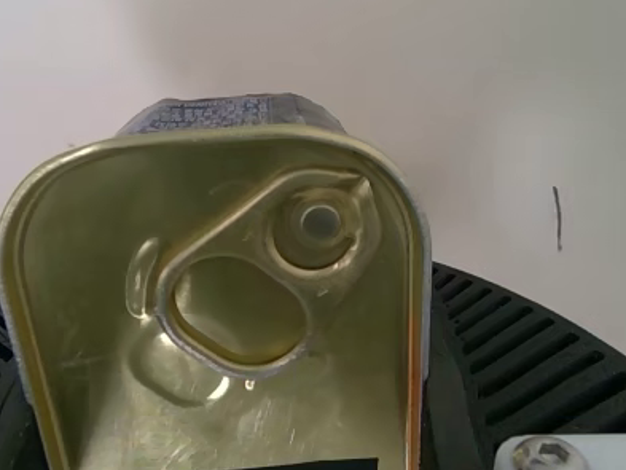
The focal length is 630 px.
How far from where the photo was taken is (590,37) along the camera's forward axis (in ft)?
0.61

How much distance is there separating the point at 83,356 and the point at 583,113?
0.546 ft

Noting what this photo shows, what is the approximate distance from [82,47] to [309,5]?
0.210 ft

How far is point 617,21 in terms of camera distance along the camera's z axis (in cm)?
18.4

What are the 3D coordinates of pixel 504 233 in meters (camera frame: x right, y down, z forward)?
(0.061, 0.000, 0.201)

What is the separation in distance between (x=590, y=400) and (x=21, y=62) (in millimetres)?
162

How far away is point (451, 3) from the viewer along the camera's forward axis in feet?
0.58

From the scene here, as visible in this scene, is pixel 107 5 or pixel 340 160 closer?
pixel 340 160

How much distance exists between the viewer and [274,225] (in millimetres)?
79

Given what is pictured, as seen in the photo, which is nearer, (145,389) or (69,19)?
(145,389)

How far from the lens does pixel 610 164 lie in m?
0.20

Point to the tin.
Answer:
(301, 413)

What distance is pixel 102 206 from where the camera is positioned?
7.6cm

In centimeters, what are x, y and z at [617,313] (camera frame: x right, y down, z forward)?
(10.4, 2.7, 21.6)

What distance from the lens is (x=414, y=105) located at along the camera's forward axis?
0.19m

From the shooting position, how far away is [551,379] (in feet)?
0.27

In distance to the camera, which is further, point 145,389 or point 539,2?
point 539,2

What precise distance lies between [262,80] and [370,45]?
0.03 meters
